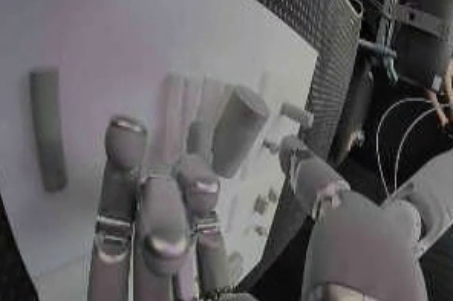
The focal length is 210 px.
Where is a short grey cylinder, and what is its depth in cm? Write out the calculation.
Position in the image: (244, 116)
Edge pixels: (218, 123), (253, 141)
Size in the image = sqrt((253 - 218)**2 + (141 - 123)**2) = 39 px
Physical size ~ 2.9 cm
Distance = focal length * physical size / size in the image = 210 * 2.9 / 39 = 15.6 cm
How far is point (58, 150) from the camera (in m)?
0.08
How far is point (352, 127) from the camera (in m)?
1.17
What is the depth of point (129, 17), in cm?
9.2
